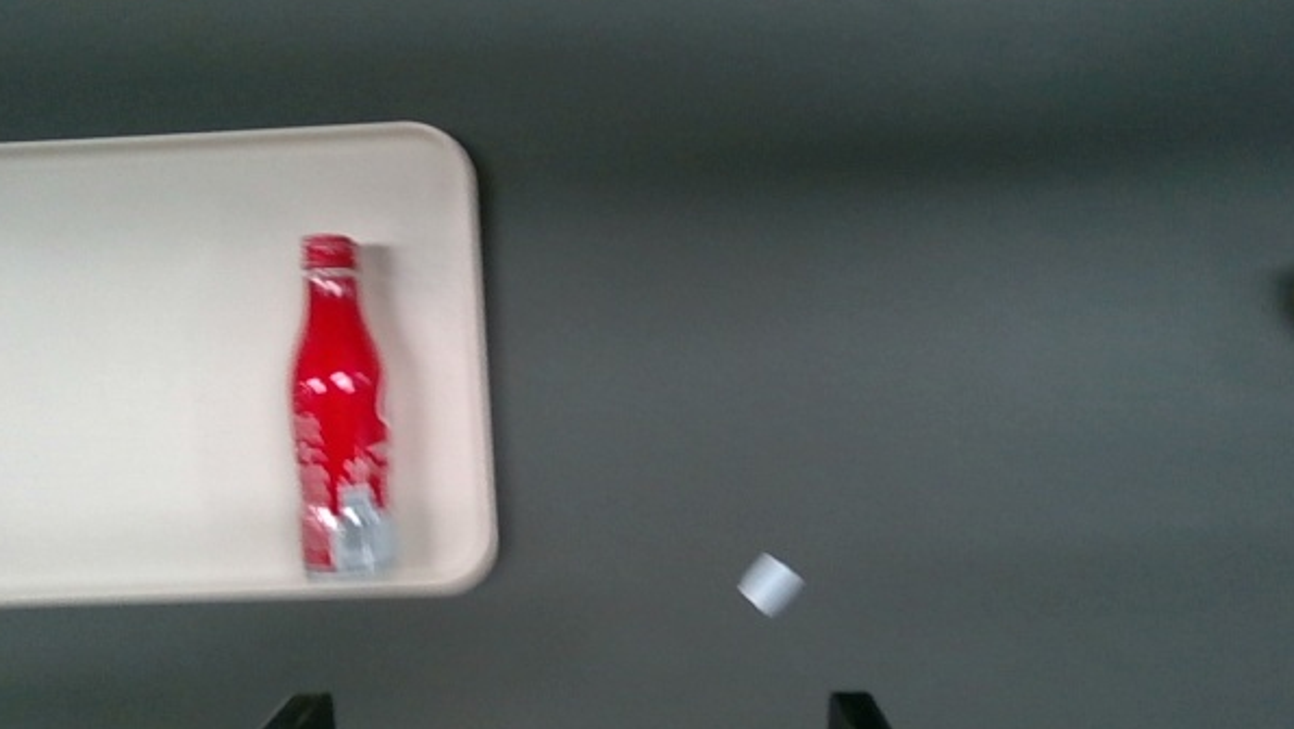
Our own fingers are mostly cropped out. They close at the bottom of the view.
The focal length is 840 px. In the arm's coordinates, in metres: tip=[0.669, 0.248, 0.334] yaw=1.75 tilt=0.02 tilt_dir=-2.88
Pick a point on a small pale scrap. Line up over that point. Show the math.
Small pale scrap: pixel (770, 586)
Where the gripper would land: (613, 450)
Error right in the picture ≈ 0.092 m
Error up in the picture ≈ -0.085 m
Picture right, in the arm's axes = (cos(yaw), sin(yaw)) = (cos(1.75), sin(1.75)) = (-0.178, 0.984)
Picture up, in the arm's axes = (-sin(yaw), cos(yaw)) = (-0.984, -0.178)
Move = error right × picture right + error up × picture up = 0.092 × (-0.178, 0.984) + (-0.085) × (-0.984, -0.178) = (0.067, 0.106) m
New position = tip + move = (0.669, 0.248) + (0.067, 0.106) = (0.736, 0.354) m
Distance to move = √(0.067² + 0.106²) = 0.125 m
Already lined up (within 0.02 m)? 0.125 ≥ 0.02, so no
